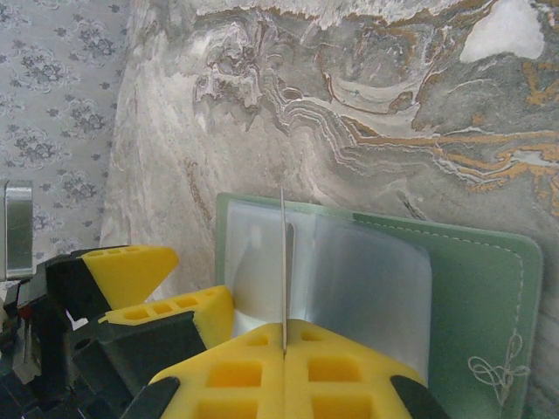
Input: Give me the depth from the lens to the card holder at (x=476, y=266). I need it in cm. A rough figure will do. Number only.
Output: 10
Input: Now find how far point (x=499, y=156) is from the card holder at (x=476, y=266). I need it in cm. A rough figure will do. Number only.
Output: 3
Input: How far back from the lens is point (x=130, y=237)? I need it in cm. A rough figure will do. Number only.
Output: 40
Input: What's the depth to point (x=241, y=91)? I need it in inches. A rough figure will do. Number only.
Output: 8
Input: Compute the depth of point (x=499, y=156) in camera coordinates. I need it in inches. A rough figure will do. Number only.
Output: 4
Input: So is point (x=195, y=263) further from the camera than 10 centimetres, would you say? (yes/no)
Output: Yes.
